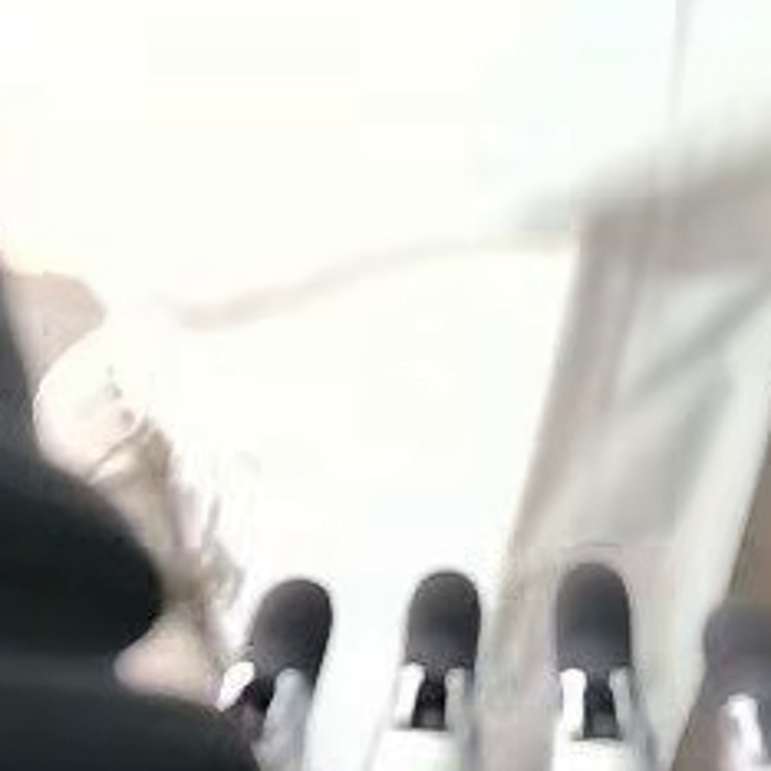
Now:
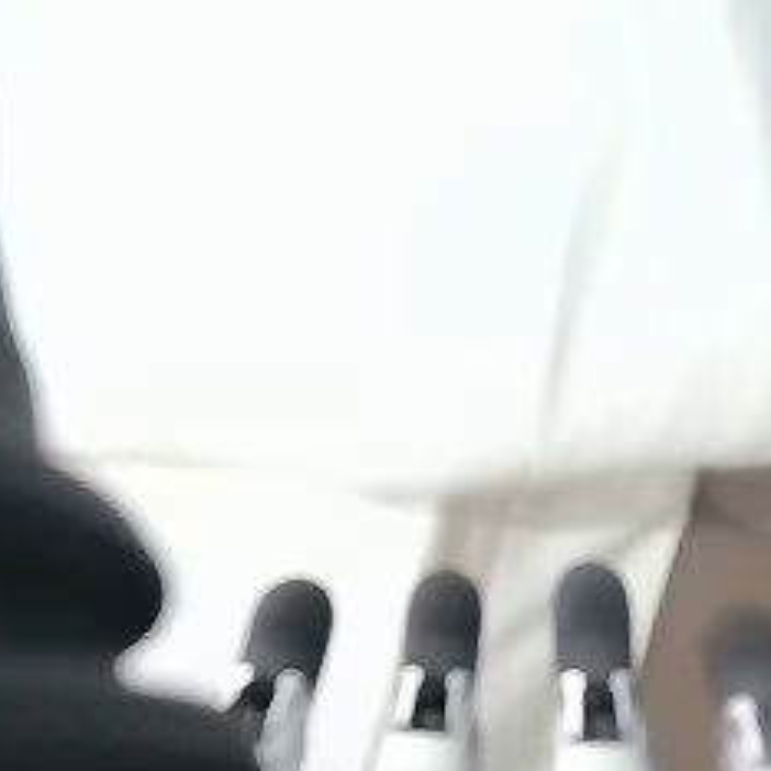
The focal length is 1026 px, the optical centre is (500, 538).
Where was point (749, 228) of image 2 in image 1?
out of view
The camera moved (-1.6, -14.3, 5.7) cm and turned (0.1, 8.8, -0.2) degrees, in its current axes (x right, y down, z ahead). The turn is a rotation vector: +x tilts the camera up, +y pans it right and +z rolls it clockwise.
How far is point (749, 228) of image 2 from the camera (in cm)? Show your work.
Match in image 1: out of view, so can't triangulate
Depth by eye: about 40.4 cm
